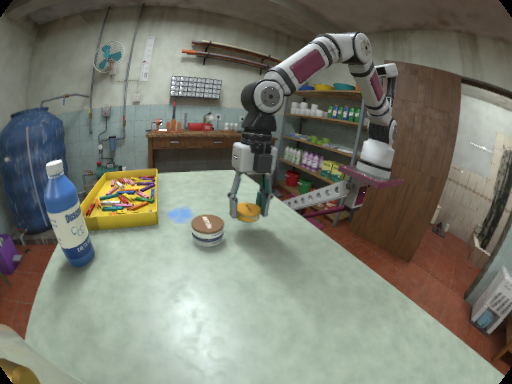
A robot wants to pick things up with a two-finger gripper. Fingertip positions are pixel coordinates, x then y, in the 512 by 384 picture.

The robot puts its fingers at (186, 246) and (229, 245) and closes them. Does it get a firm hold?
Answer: No

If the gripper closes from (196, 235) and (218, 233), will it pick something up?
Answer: No

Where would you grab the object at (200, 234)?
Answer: [[188, 233], [227, 234]]

